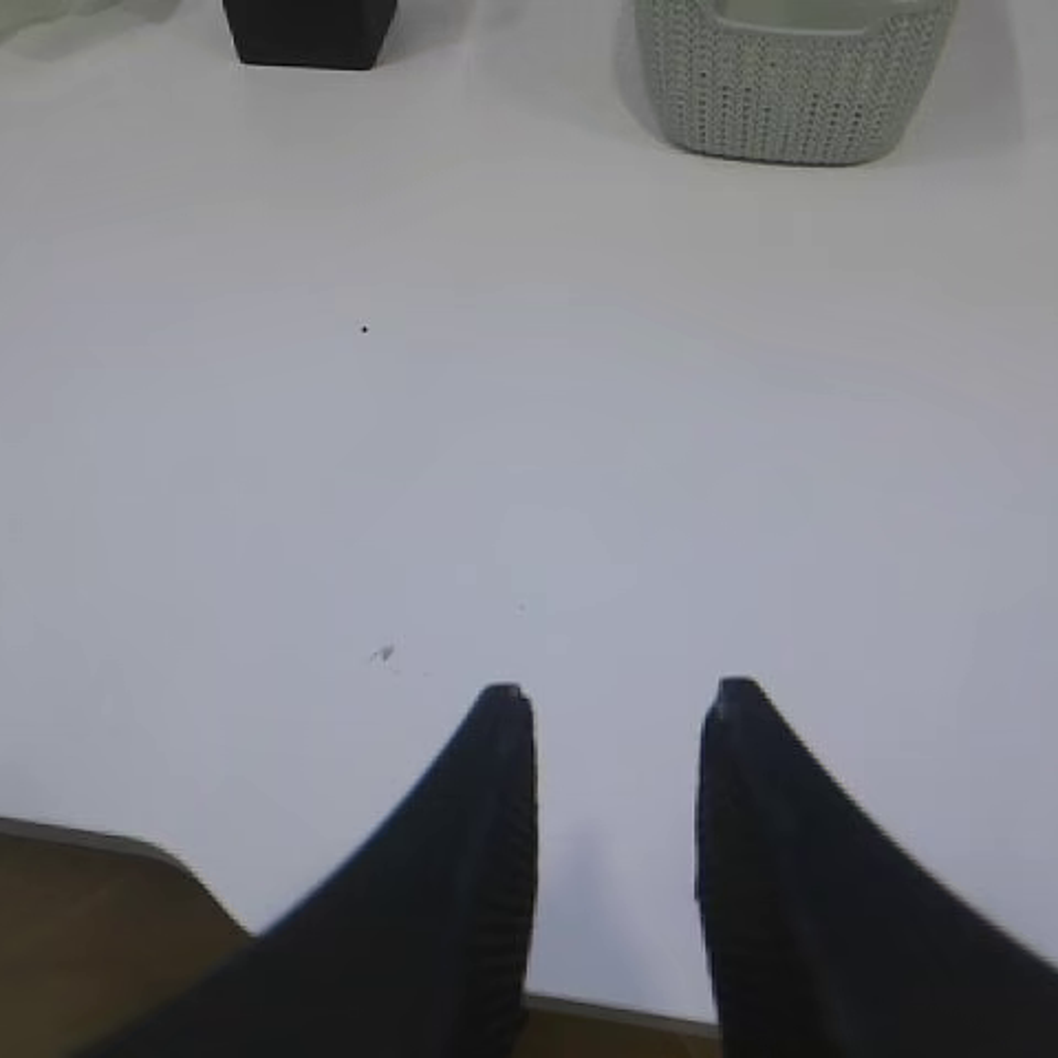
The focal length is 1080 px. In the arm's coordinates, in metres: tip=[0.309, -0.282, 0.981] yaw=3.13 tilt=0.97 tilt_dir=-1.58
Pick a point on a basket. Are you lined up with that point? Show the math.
Basket: pixel (796, 80)
Going straight down, the gripper lands at: (601, 979)
Error right in the picture: about 0.092 m
Error up in the picture: about 0.367 m
Picture right, in the arm's axes = (cos(yaw), sin(yaw)) = (cos(3.13), sin(3.13)) = (-1.000, 0.012)
Picture up, in the arm's axes = (-sin(yaw), cos(yaw)) = (-0.012, -1.000)
Move = error right * picture right + error up * picture up = 0.092 * (-1.000, 0.012) + 0.367 * (-0.012, -1.000) = (-0.096, -0.366) m
Target = tip + move = (0.309, -0.282) + (-0.096, -0.366) = (0.213, -0.648) m
Length of the move = sqrt((-0.096)^2 + (-0.366)^2) = 0.378 m
Lined up (within 0.02 m)? 0.378 >= 0.02, so no
